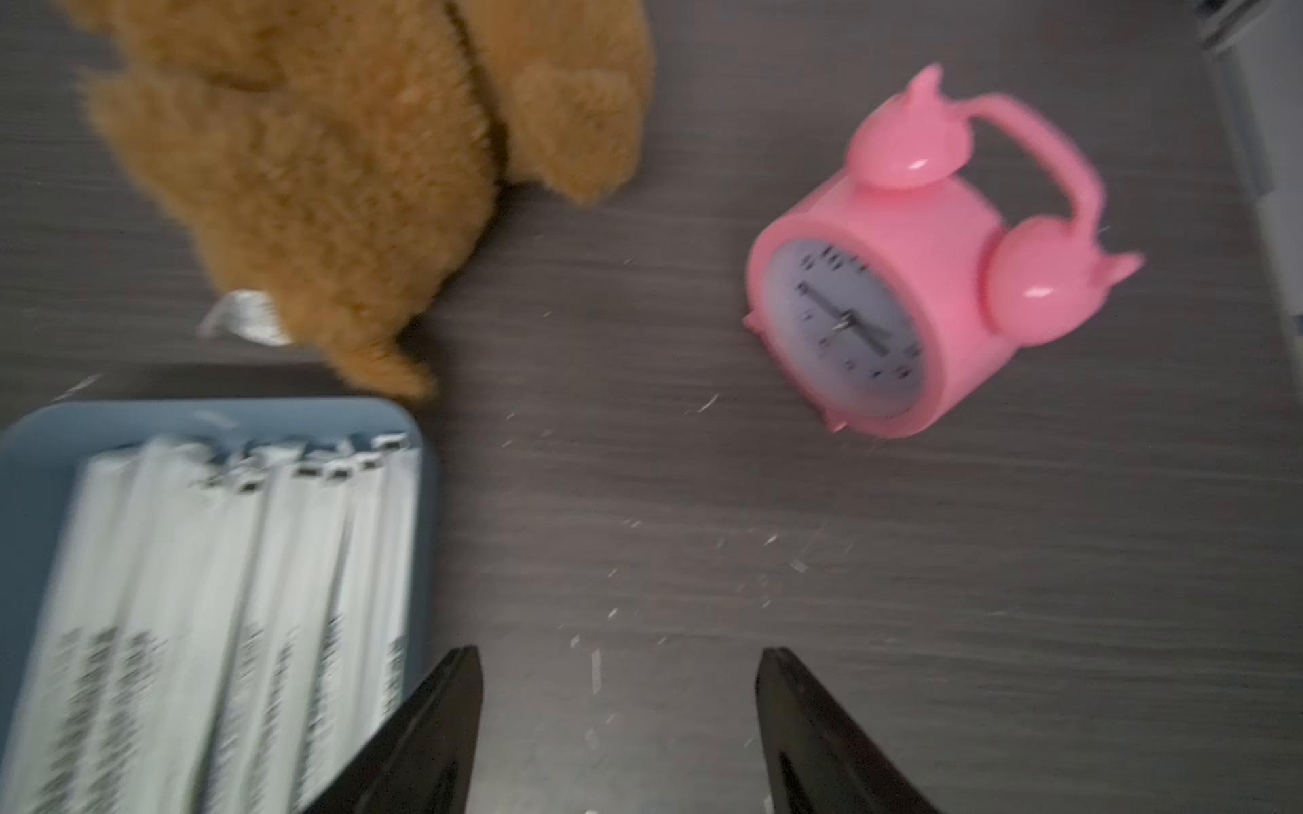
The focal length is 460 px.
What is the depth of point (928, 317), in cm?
15.0
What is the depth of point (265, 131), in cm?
15.8
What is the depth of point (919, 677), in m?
0.213
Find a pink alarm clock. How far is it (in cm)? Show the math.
Pixel: (909, 281)
Opposite edges: (845, 156), (1011, 358)
Size in pixels = sqrt((1011 - 845)**2 + (358 - 156)**2) = 261 px
Actual size ~ 9.1 cm
Distance from the camera = focal length * actual size / size in pixels = 460 * 9.1 / 261 = 16.0 cm
